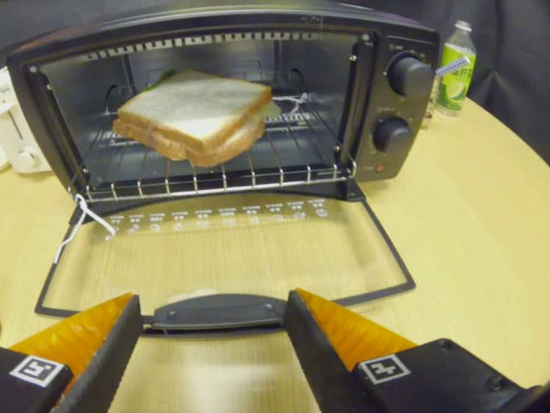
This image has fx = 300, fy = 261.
Of the point at (x=125, y=344) and the point at (x=13, y=205), the one farther from the camera is the point at (x=13, y=205).
The distance between the lens and the point at (x=192, y=212) is 10.5 in.
The point at (x=218, y=183) is at a depth of 9.9 in.
The camera depth at the point at (x=362, y=205) is 11.6 in.
The real-world distance between the point at (x=218, y=183) and the point at (x=358, y=174) is approximately 5.1 in.
Between the point at (x=290, y=37) and the point at (x=358, y=174), the greater distance from the camera belongs to the point at (x=358, y=174).
